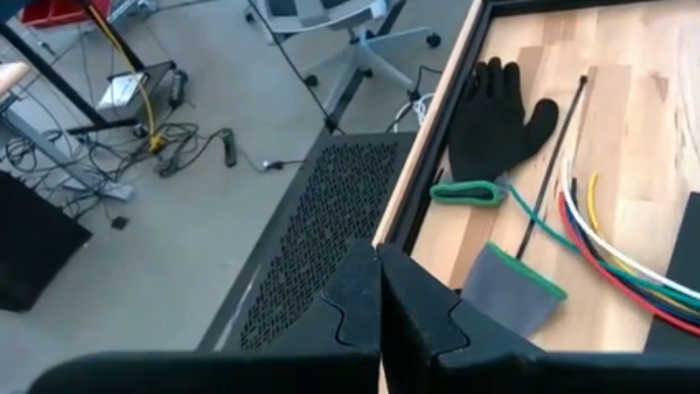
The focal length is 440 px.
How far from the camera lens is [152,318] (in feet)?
5.636

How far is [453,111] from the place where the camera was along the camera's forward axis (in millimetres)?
547

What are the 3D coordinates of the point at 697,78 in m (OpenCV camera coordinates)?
(0.366, -0.125, 0.466)

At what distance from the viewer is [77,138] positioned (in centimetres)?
271.7

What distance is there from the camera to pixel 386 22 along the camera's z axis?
7.862ft

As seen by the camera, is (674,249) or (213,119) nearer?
(674,249)

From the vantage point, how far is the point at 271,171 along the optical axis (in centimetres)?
198.8

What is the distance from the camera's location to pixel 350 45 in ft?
6.683

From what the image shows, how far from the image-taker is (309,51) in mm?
2514

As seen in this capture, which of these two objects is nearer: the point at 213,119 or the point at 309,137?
the point at 309,137

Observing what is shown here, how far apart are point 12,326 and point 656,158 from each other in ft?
8.284

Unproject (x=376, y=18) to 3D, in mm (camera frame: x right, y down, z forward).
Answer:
(96, -654, 1611)

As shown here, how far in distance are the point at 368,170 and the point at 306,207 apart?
152 mm

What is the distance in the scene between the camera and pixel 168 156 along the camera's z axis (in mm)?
2389

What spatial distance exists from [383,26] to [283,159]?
0.965 metres

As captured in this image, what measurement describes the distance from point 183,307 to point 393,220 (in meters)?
1.446

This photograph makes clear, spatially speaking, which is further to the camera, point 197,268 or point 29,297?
point 29,297
